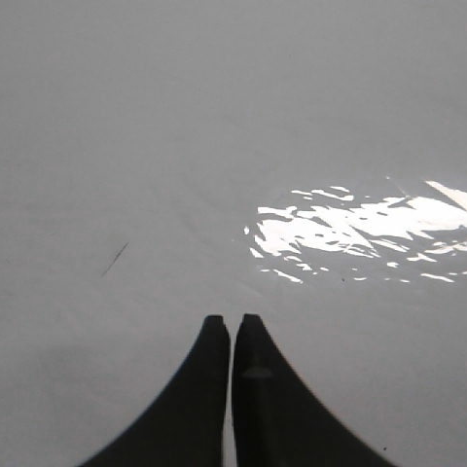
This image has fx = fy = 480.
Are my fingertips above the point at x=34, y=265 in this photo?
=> No.
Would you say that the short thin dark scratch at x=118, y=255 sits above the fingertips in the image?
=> Yes.
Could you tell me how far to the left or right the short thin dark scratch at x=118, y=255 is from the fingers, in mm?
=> Laterally, the short thin dark scratch at x=118, y=255 lies away from the gripper tips by 45 mm to the left.
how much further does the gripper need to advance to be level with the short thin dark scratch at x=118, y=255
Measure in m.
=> The gripper's remaining advance to be level with the short thin dark scratch at x=118, y=255 is 0.082 m.
